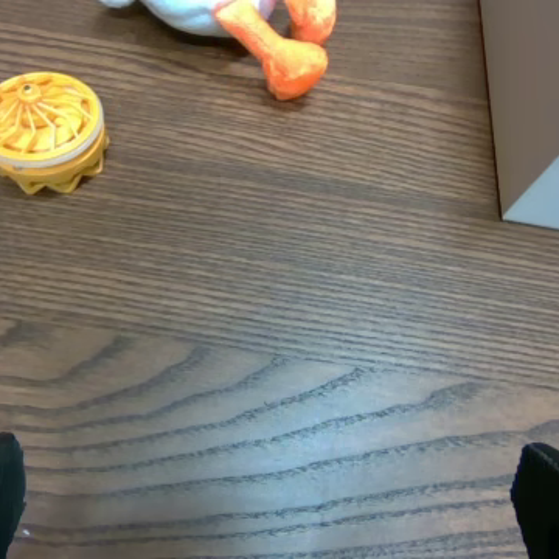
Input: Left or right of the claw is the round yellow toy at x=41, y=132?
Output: left
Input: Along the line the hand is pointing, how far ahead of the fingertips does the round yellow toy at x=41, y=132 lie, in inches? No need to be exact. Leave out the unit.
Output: 5
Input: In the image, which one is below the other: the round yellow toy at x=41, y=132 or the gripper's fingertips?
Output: the gripper's fingertips
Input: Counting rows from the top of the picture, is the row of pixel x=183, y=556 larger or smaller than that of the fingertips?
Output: larger
